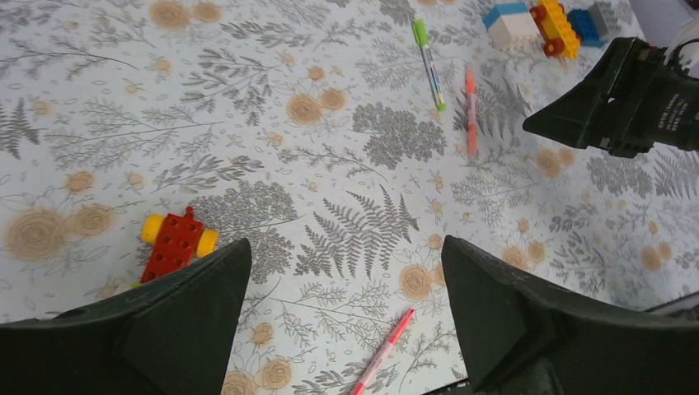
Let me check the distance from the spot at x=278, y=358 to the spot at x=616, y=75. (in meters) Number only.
0.402
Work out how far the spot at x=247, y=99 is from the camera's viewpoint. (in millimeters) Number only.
398
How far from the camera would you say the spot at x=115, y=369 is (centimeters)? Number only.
6.4
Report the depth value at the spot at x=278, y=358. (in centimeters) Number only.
33.8
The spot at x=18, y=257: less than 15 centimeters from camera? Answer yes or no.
no
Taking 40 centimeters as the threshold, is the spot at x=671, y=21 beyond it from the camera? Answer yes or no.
yes
